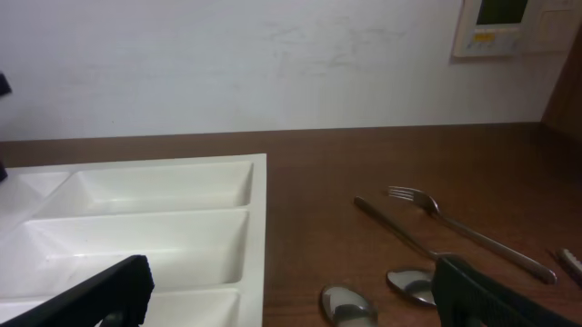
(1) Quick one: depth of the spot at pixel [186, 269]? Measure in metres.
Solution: 0.311 m
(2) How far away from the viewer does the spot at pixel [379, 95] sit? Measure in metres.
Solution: 0.587 m
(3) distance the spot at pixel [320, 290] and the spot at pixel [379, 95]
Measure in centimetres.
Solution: 42.4 cm
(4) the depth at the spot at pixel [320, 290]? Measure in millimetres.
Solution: 285 mm
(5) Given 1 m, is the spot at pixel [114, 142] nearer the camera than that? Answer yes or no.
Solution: yes
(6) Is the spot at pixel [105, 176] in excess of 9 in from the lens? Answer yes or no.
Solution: yes
